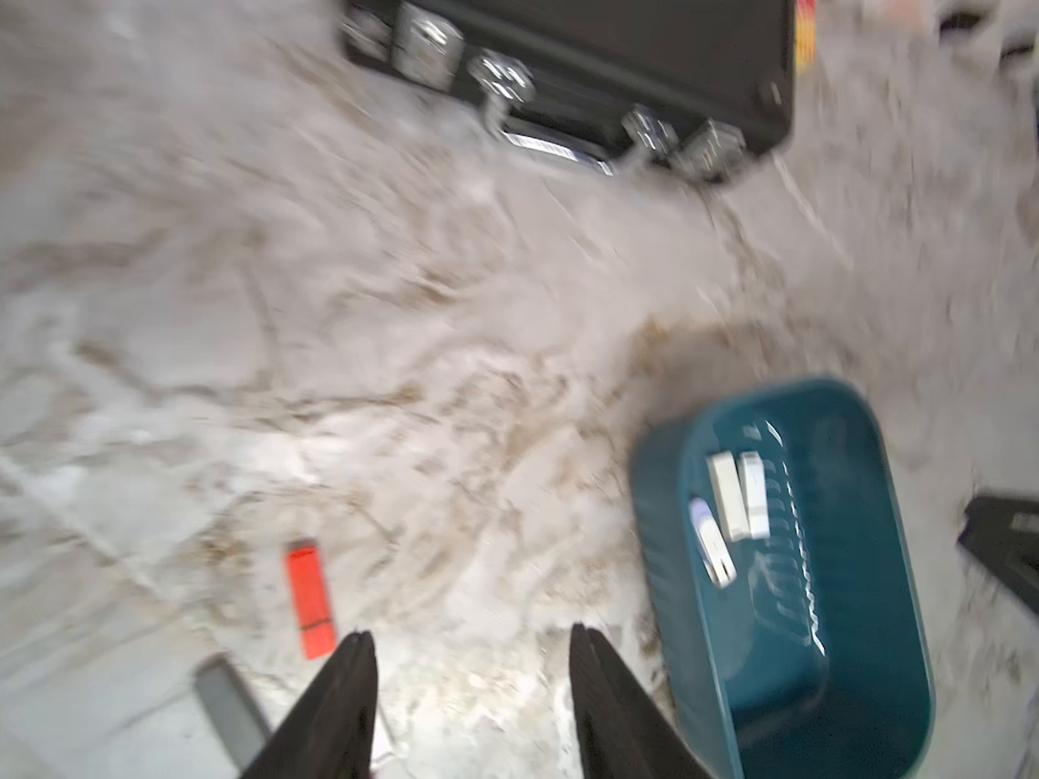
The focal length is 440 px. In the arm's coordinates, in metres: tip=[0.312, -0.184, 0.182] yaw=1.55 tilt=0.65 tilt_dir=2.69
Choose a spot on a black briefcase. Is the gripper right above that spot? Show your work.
Black briefcase: pixel (615, 85)
Where the gripper would land: (389, 525)
Gap right in the picture ≈ 0.120 m
Gap up in the picture ≈ 0.243 m
Picture right, in the arm's axes = (cos(yaw), sin(yaw)) = (cos(1.55), sin(1.55)) = (0.021, 1.000)
Picture up, in the arm's axes = (-sin(yaw), cos(yaw)) = (-1.000, 0.021)
Move = gap right × picture right + gap up × picture up = 0.120 × (0.021, 1.000) + 0.243 × (-1.000, 0.021) = (-0.240, 0.125) m
Target = tip + move = (0.312, -0.184) + (-0.240, 0.125) = (0.072, -0.059) m
Distance to move = √((-0.240)² + 0.125²) = 0.271 m
Lined up (within 0.02 m)? 0.271 ≥ 0.02, so no
